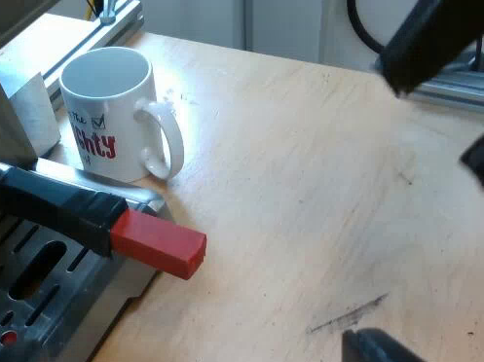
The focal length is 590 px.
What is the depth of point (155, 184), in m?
0.548
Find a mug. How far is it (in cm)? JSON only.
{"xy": [109, 111], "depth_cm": 49.0}
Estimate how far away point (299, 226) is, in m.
0.497
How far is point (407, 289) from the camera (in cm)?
44.5
